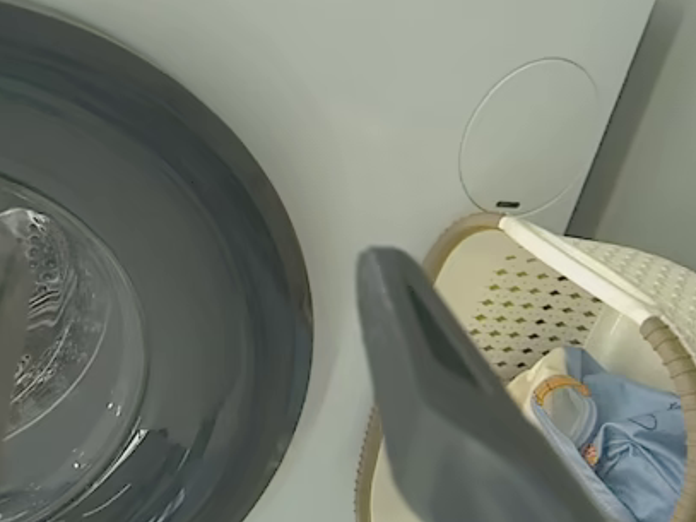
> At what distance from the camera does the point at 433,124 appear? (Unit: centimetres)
53.3 cm
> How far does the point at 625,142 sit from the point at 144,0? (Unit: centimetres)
35.6 cm
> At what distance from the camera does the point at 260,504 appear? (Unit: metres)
0.619 m
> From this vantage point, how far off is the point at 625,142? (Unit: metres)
0.628 m
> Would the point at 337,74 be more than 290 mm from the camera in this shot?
yes
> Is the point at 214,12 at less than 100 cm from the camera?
yes
